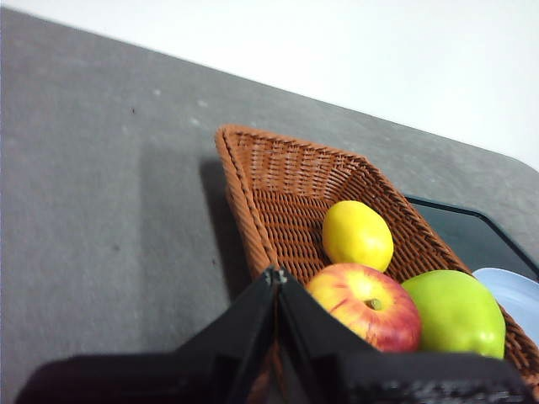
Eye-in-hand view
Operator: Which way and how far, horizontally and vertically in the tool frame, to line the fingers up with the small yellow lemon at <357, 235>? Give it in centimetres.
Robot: right by 7 centimetres, down by 6 centimetres
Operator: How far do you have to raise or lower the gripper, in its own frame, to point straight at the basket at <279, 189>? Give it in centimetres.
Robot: down by 6 centimetres
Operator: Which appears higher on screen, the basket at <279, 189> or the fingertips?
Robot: the basket at <279, 189>
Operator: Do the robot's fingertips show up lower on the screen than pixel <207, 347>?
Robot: no
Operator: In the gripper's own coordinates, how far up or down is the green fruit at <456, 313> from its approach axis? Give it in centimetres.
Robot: down by 8 centimetres
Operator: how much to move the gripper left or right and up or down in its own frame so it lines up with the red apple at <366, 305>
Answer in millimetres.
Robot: right by 52 millimetres, down by 63 millimetres
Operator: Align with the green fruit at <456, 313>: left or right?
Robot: right
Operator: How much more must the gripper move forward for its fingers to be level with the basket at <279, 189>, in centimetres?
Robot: around 30 centimetres
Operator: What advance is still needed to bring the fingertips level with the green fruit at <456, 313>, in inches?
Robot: around 4 inches
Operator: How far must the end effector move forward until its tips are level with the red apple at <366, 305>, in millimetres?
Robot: around 82 millimetres
